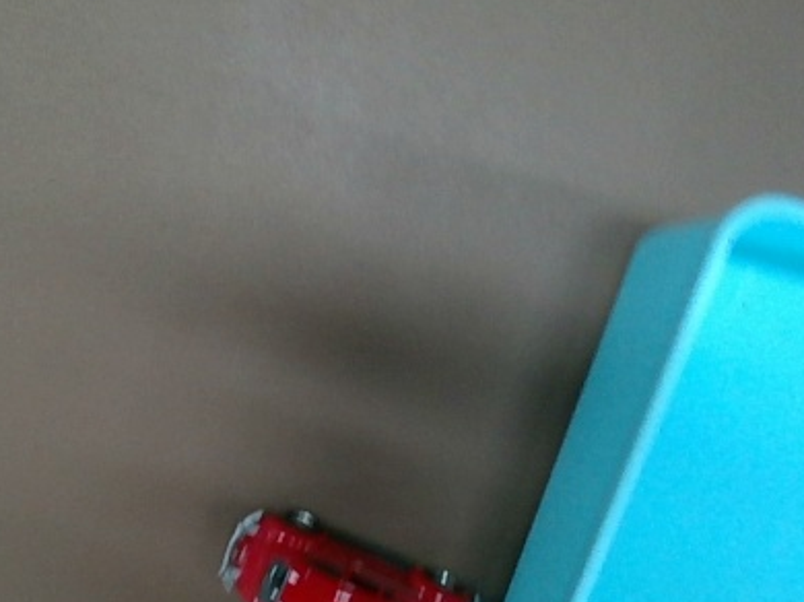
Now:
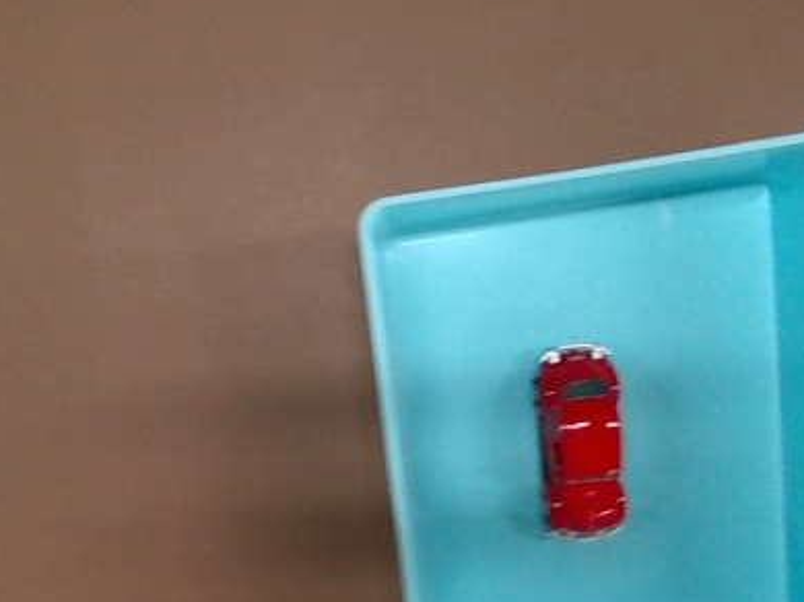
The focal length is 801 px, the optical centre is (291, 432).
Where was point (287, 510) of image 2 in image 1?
[351, 525]
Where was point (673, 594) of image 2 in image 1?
out of view
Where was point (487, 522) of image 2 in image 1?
out of view
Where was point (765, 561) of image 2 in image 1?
out of view
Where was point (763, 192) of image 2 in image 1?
out of view
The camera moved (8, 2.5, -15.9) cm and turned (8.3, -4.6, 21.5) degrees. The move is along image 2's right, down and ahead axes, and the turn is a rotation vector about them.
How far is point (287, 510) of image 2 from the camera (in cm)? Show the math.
Same point in image 1: (351, 525)
Lens distortion: small
Corrected for the turn = (351, 525) rotated by (-8.3, 4.6, -21.5) degrees = (470, 602)
Parallax in x = 470 - 287 = 183 px
Pixels from centre = 470 - 291 = 179 px
Depth = (focal length × move right - pixels from centre × move ahead) / parallax = (801 × 8 - 179 × (-15.9)) / 183 = (6408 - (-2846.1)) / 183 = 9254.1 / 183 = 50.6 cm
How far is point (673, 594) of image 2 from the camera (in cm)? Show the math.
Same point in image 1: out of view, so can't triangulate
Estimated depth ≈ 49.3 cm
